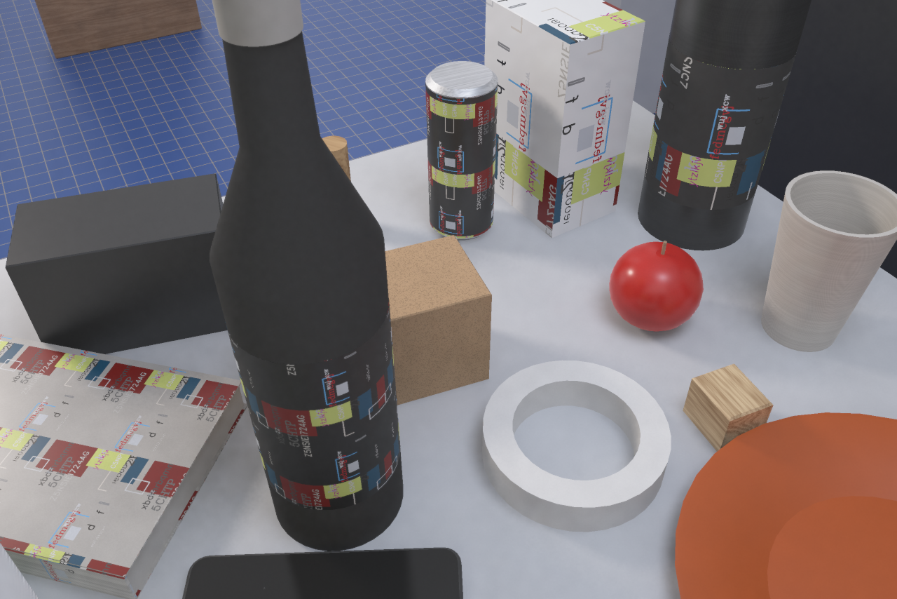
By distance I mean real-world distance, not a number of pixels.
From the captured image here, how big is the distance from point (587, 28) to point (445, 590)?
385 millimetres

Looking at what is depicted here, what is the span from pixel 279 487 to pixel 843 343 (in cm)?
40.0

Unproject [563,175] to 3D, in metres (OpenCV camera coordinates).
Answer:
(0.089, -0.096, 0.624)

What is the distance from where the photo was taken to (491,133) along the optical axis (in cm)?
60.5

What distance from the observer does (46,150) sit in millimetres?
2278

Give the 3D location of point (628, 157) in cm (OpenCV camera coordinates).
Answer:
(16.8, -13.2, 75.3)

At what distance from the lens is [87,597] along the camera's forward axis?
1.417ft

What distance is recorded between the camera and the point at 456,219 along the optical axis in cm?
64.3

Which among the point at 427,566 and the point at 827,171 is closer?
the point at 427,566

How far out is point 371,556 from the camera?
0.439m

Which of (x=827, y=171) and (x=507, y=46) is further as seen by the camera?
(x=507, y=46)

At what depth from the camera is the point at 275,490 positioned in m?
0.434

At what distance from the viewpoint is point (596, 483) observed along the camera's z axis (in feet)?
1.491

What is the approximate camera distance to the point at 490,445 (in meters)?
0.475

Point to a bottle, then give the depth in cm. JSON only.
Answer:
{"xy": [304, 295], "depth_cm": 32.7}

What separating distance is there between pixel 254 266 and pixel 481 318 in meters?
0.208

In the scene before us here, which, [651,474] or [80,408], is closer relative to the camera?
[651,474]

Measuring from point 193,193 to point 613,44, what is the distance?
0.312 metres
